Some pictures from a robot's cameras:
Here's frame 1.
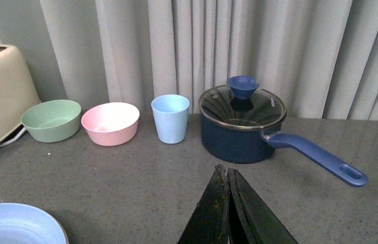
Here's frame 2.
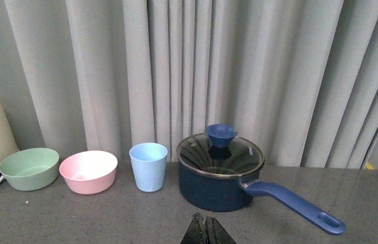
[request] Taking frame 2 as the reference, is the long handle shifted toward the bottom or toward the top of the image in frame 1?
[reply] toward the top
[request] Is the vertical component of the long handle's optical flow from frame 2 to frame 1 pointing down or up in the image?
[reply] up
